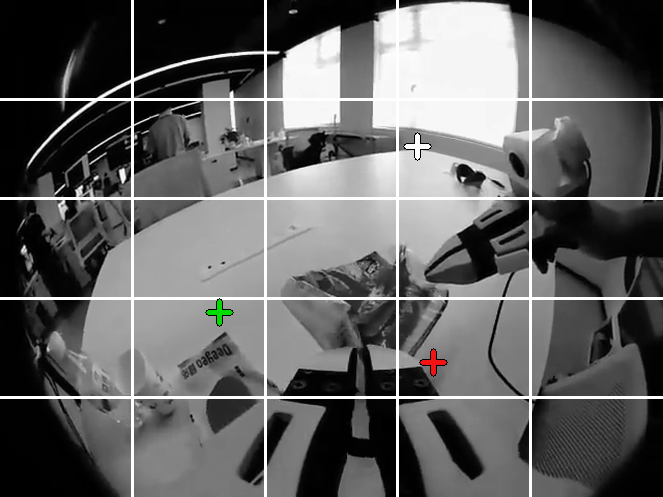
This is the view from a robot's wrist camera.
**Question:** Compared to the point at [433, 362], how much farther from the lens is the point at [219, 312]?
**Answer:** From the camera, the point at [219, 312] is more distant than the point at [433, 362] by 6.5 cm.

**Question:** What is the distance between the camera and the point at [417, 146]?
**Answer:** The camera's distance to the point at [417, 146] comes out to 217.6 cm.

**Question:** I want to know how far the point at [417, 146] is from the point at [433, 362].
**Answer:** The estimated distance from the point at [433, 362] to the point at [417, 146] is 244.4 cm.

